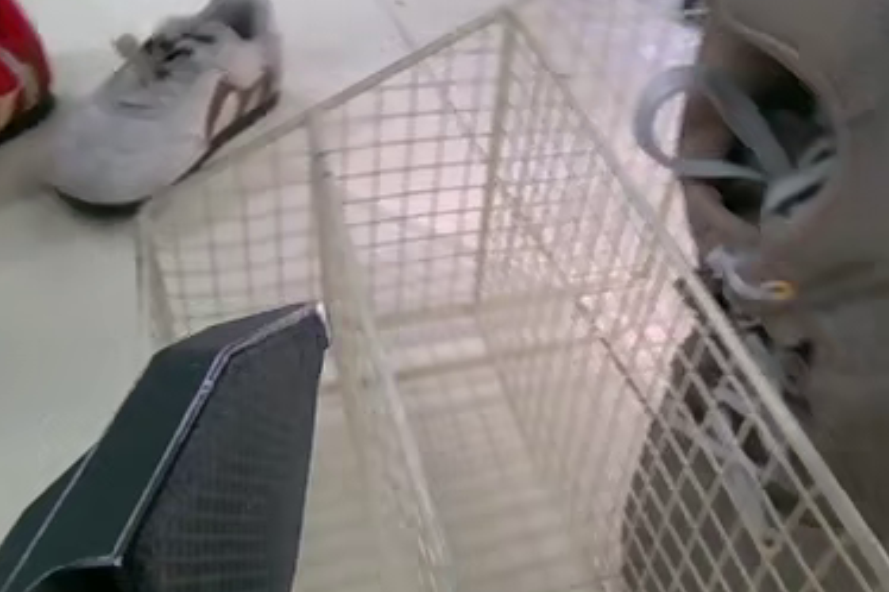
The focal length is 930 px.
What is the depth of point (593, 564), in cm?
37.6
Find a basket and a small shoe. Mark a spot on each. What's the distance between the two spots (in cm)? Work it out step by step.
Basket: pixel (471, 369), depth ≈ 44.1 cm
Small shoe: pixel (198, 84), depth ≈ 48.9 cm
Offset across the image ≈ 21.0 cm
Depth offset = 48.9 − 44.1 = 4.8 cm
Distance = √(offset across the image² + depth offset²) = √(21.0² + 4.8²) = 21.5 cm
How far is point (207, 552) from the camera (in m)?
0.070
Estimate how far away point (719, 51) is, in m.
0.189
